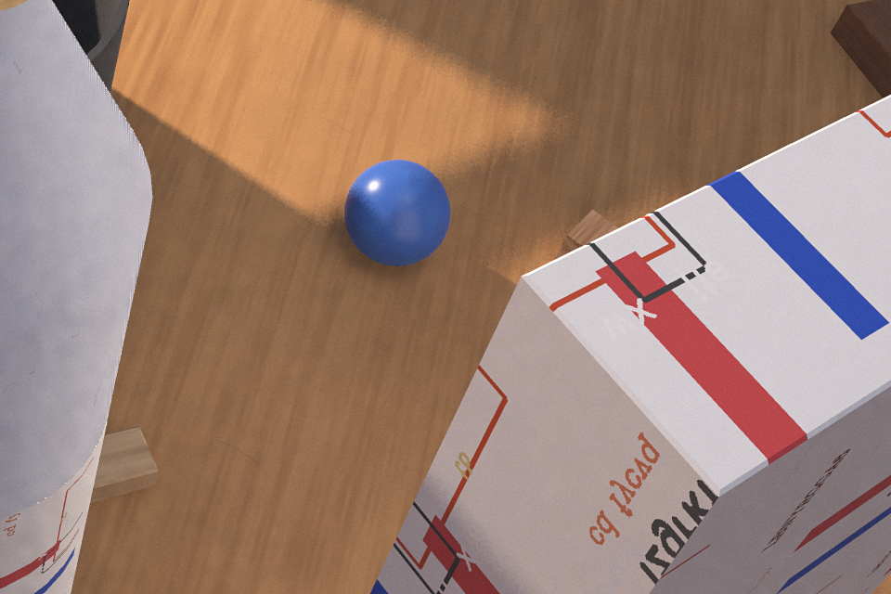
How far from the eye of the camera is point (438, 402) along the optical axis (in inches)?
26.63

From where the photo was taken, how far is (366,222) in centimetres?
68.5

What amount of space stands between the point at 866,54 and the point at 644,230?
576 mm

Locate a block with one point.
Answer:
(123, 465)

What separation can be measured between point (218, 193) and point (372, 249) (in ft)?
0.23

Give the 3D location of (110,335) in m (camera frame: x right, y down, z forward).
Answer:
(-0.076, 0.009, 0.398)

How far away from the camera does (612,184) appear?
778 millimetres

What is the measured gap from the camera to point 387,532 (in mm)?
634

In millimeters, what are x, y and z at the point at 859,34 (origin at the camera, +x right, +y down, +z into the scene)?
(206, -131, 871)

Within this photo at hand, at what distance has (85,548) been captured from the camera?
59.7cm

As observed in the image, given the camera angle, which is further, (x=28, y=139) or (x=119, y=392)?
(x=119, y=392)

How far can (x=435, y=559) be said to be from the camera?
0.38m

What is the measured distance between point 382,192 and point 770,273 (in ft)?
1.19

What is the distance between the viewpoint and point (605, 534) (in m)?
0.33

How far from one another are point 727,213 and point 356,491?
0.33m

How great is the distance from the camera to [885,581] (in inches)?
26.79

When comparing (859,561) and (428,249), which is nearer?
(859,561)

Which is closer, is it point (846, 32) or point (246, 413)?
point (246, 413)
